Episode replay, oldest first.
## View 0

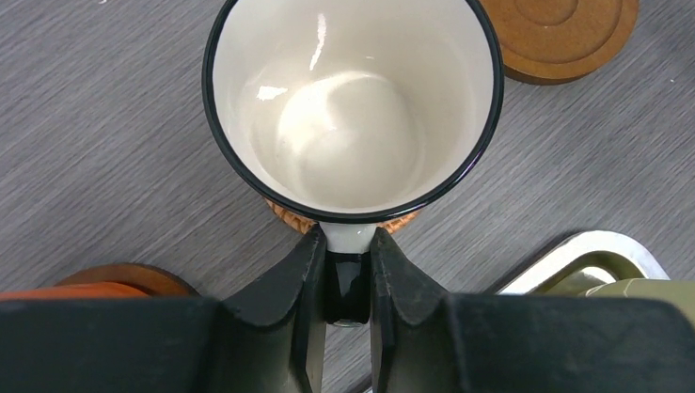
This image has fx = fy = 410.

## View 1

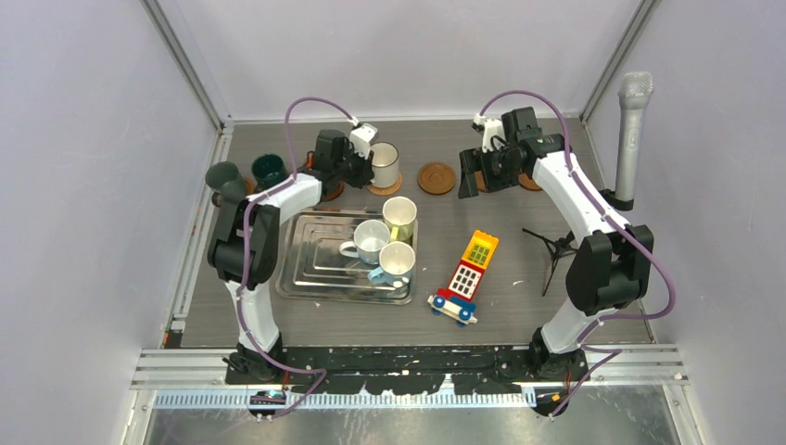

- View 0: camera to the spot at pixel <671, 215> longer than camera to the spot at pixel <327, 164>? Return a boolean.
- True
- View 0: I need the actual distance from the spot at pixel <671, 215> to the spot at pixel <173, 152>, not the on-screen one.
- 290 mm.
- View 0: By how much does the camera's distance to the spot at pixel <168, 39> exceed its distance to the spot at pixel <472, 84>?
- 111 mm.
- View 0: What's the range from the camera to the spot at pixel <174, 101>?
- 233 mm.
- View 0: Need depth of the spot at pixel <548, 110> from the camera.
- 237 mm.
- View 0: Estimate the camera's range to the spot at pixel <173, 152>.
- 230 mm.
